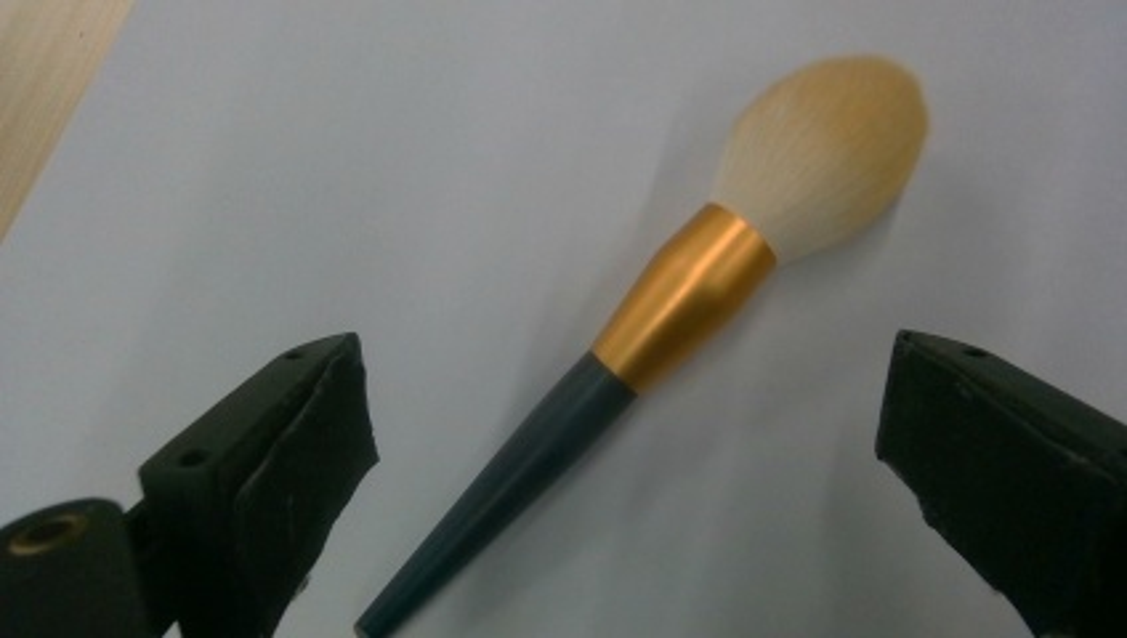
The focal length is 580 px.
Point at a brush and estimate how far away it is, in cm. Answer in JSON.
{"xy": [827, 136], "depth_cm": 12.1}
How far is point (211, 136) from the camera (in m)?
0.186
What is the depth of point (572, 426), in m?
0.139
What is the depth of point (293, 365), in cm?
8.2
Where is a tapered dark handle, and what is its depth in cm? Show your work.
Position in the image: (588, 397)
Edge pixels: (468, 487), (506, 524)
Span in the image = √((506 - 468)² + (524 - 487)²) = 53 px
Physical span ≈ 1.3 cm
Distance from the camera = focal length × physical span / span in the image = 580 × 1.3 / 53 = 14.2 cm
